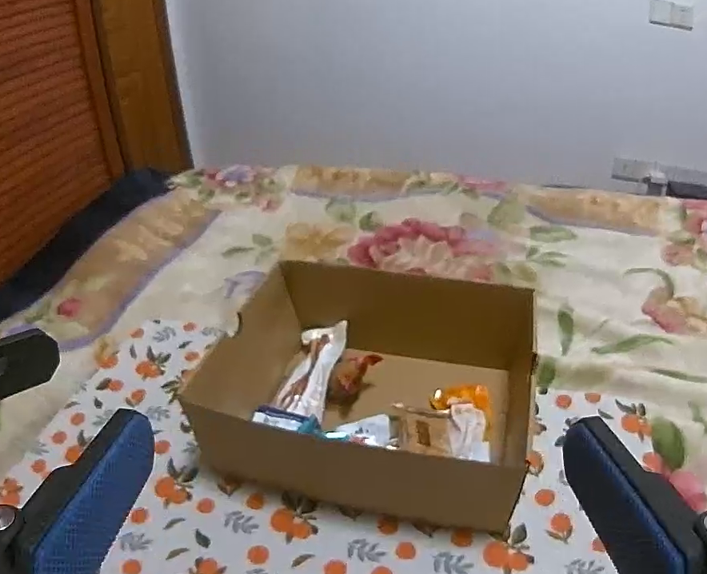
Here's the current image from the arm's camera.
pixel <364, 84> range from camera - 177.4 centimeters
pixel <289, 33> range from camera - 173.1 centimeters
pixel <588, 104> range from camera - 155.3 centimeters
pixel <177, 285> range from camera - 81.1 centimeters
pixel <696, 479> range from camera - 42.9 centimeters
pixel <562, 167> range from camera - 172.2 centimeters
